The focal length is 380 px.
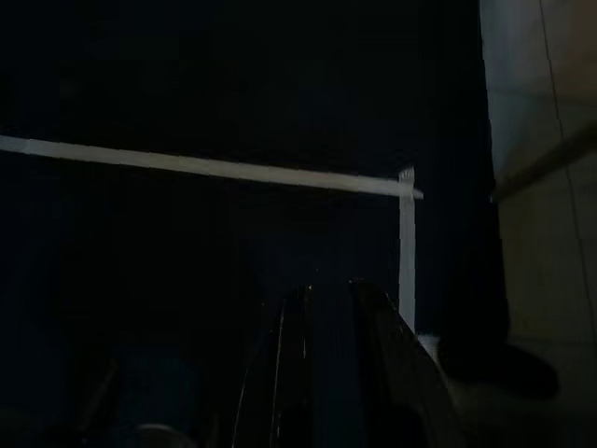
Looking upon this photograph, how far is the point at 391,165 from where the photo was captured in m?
0.748

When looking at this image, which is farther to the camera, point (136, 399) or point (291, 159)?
point (291, 159)

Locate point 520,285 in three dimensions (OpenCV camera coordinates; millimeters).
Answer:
(422, 125, 715)

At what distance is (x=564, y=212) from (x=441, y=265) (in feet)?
1.013

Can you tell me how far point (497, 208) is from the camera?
29.64 inches

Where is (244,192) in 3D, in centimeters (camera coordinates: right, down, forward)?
(-10.1, -5.0, 70.6)

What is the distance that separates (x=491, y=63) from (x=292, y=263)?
65.0cm

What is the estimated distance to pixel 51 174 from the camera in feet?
2.238

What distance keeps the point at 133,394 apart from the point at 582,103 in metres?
1.105

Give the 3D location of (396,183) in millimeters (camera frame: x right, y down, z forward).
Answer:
(192, -71, 739)

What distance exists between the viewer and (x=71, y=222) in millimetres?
663

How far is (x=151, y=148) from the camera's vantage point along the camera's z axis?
71.0 centimetres

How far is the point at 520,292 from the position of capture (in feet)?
2.334

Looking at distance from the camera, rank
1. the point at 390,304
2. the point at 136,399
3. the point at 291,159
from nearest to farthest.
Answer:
the point at 390,304 → the point at 136,399 → the point at 291,159

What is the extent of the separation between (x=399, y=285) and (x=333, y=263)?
0.417 feet

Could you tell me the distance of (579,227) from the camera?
2.531 feet

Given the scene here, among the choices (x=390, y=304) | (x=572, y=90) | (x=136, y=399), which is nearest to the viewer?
(x=390, y=304)

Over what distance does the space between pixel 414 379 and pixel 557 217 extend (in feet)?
2.841

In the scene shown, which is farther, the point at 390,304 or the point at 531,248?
the point at 531,248

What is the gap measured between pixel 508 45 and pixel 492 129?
0.236 metres

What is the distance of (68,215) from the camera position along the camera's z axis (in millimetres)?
666

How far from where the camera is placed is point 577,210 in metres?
0.782

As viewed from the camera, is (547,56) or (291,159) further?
(547,56)
